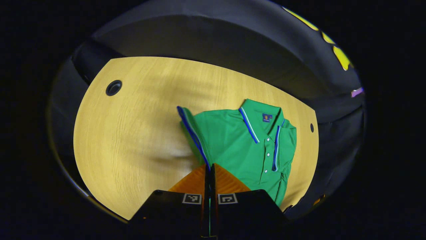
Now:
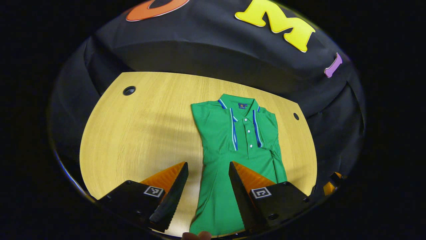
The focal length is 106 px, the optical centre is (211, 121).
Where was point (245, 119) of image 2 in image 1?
[268, 139]
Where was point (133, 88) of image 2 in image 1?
[120, 83]
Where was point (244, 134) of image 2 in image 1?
[262, 159]
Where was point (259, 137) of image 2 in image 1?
[276, 160]
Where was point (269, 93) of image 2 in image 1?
[293, 98]
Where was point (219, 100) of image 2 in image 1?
[240, 108]
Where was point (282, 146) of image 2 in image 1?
[292, 166]
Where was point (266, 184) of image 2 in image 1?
on the gripper
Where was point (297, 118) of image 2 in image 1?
[312, 130]
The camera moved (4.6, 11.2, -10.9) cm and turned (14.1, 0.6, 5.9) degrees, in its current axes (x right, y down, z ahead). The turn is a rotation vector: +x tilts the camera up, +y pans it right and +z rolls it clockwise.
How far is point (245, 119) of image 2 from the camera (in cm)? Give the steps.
In image 1: (268, 139)
Lens distortion: too large to triangulate
Depth by eye: about 36.3 cm
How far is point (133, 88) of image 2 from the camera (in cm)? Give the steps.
In image 1: (120, 83)
Lens distortion: too large to triangulate
Depth by eye: about 32.6 cm
